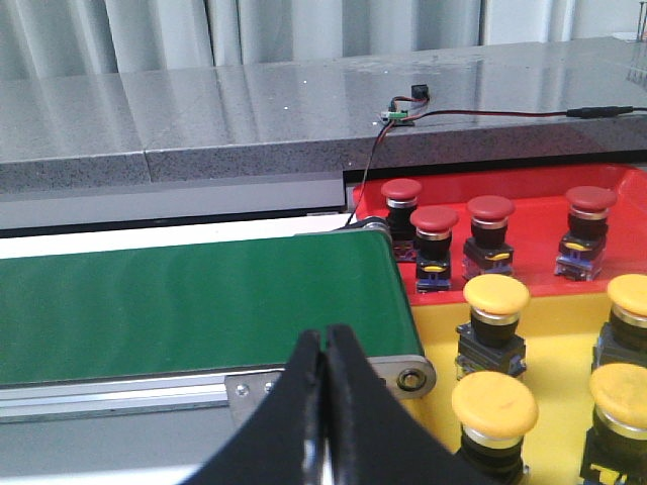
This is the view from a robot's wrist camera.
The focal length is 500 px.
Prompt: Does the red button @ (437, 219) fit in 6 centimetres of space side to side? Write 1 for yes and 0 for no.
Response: 1

